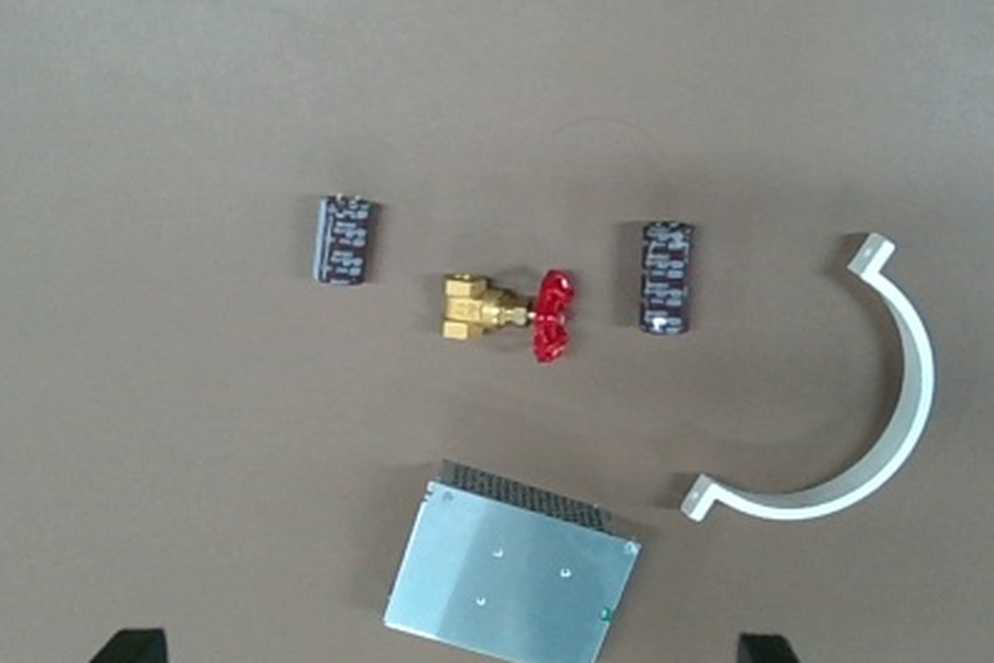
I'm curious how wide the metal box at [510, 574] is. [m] 0.132 m
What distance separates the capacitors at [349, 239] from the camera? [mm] 534 mm
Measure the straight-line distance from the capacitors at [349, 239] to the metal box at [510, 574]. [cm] 21.8 cm
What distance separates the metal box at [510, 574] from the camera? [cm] 57.0 cm
